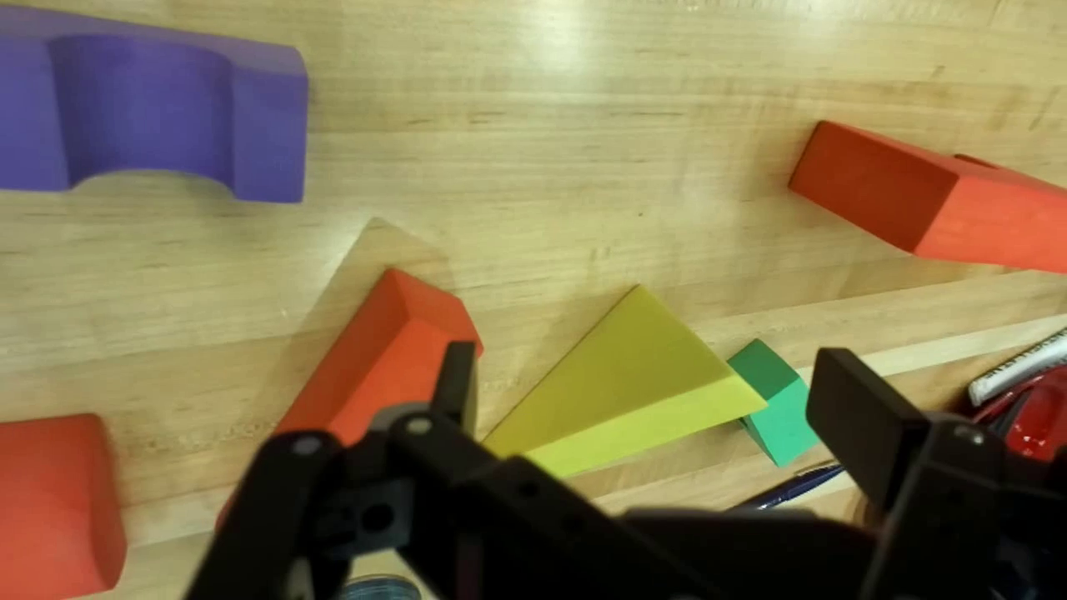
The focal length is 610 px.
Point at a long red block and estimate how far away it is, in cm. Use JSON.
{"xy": [957, 209], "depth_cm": 24.1}
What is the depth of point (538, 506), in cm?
8.6
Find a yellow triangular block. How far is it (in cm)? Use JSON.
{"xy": [638, 388], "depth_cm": 27.2}
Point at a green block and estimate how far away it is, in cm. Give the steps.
Pixel: (776, 426)
Edge pixels: (742, 423), (801, 379)
Apparent size = √((801 − 742)² + (423 − 379)²) = 74 px
Physical size ≈ 4.0 cm
Depth = focal length × physical size / apparent size = 610 × 4.0 / 74 = 33.0 cm
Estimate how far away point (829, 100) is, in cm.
28.6
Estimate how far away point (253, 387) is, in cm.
25.0
